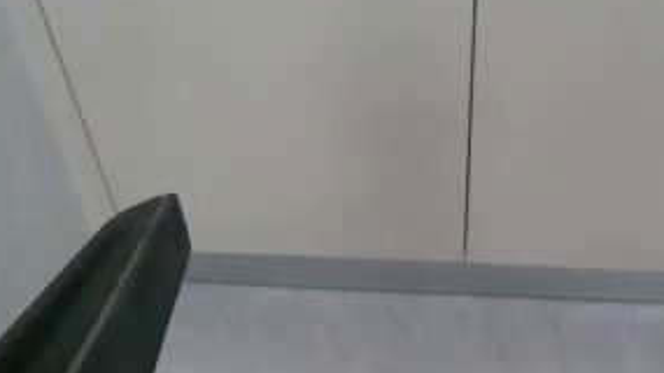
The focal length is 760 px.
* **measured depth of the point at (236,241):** 0.89 m
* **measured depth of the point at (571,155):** 0.75 m
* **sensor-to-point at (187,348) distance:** 0.95 m
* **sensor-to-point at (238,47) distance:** 0.73 m
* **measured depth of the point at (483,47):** 0.69 m
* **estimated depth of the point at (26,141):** 0.77 m
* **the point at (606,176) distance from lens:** 0.76 m
